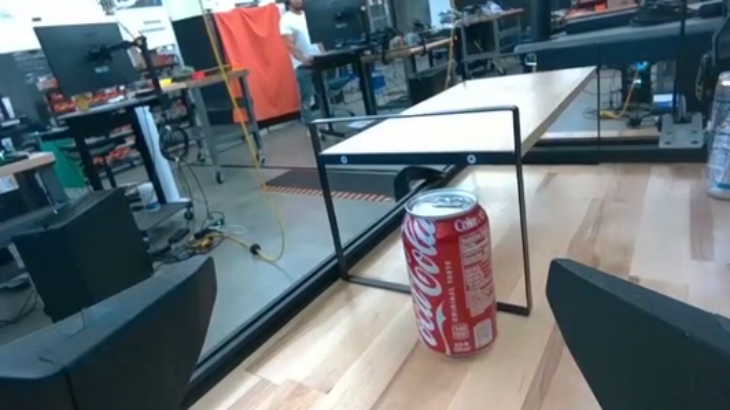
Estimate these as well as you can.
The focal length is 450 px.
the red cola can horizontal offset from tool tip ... 0.07 meters to the right
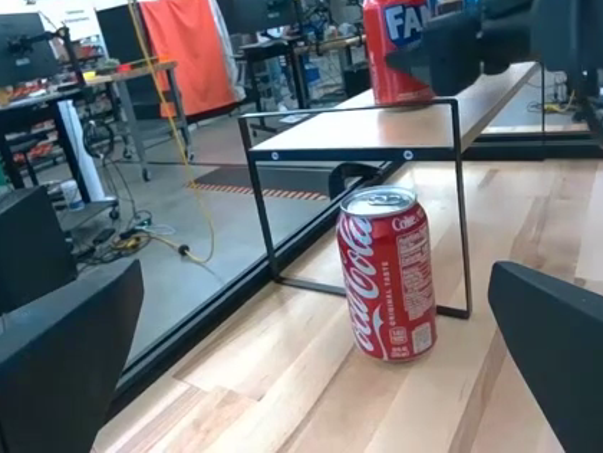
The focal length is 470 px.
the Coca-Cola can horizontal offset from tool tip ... 0.07 meters to the right
